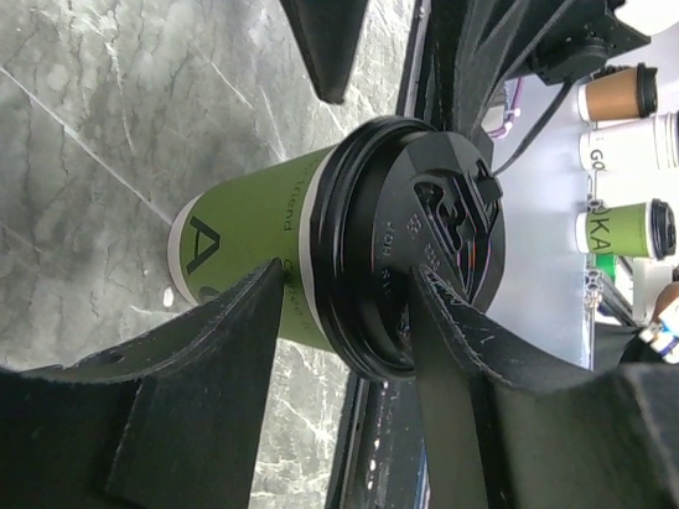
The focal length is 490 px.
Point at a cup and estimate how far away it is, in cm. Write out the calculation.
Location: (641, 229)
Edges: (626, 206), (626, 255)
Apparent span = 255 - 206 = 49 px
Physical span ≈ 7.1 cm
Distance = focal length * physical span / apparent span = 490 * 7.1 / 49 = 71.0 cm
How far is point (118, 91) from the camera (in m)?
0.201
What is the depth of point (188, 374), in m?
0.072
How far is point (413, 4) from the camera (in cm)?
39.5
